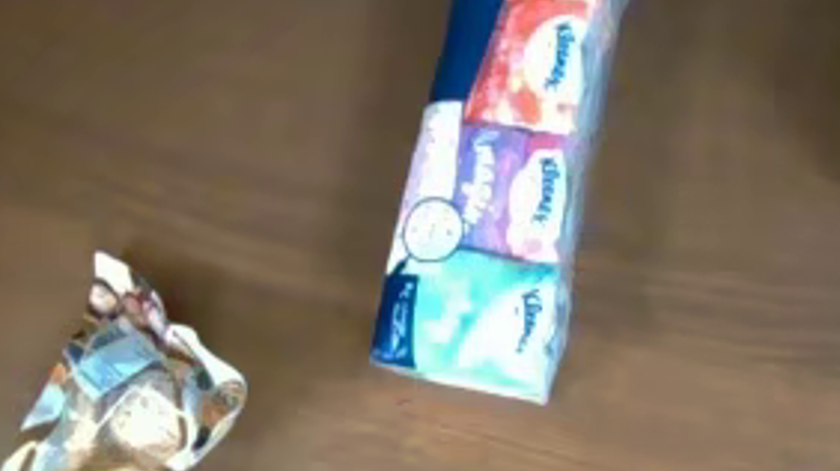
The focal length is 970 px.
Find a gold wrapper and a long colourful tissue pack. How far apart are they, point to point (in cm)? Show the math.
Gold wrapper: at (141, 400), depth ≈ 43.4 cm
Long colourful tissue pack: at (472, 311), depth ≈ 38.9 cm
Gap in the image plane ≈ 14.5 cm
Depth gap = 43.4 - 38.9 = 4.5 cm
Straight-line distance = sqrt(gap in the image plane^2 + depth gap^2) = sqrt(14.5^2 + 4.5^2) = 15.2 cm
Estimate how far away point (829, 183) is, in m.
0.415
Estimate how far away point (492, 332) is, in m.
0.386
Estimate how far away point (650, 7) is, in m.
0.447
